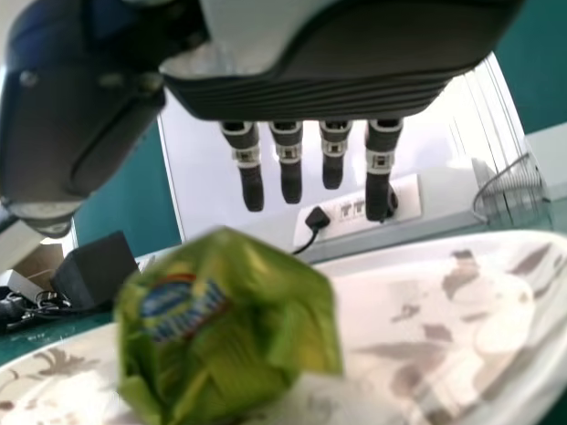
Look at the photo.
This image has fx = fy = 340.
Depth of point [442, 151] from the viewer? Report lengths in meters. Approx. 0.521 meters
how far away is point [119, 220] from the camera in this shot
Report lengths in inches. Approx. 41.5 inches
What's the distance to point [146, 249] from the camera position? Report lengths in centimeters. Approx. 97.6 centimeters
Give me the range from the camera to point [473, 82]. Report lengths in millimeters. Approx. 482 millimeters
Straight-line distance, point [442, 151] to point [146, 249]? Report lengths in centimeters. Approx. 83.2 centimeters
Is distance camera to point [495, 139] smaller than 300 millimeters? No
